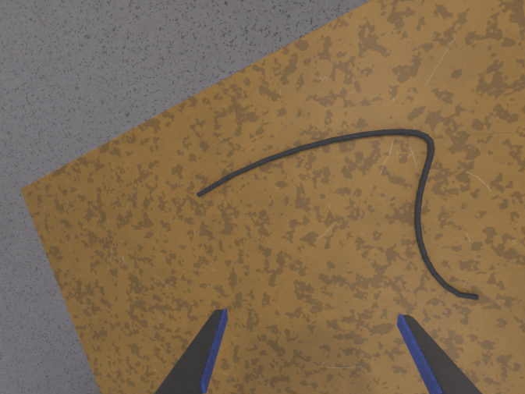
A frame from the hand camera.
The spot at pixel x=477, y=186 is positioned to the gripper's right.
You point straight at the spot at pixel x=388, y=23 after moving 7.8 centimetres to the right and 15.1 centimetres up.
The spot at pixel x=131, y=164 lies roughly 30.7 centimetres from the fingertips.
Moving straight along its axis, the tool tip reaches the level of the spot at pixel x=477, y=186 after 14.6 centimetres.
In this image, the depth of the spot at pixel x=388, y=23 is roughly 23.4 centimetres.
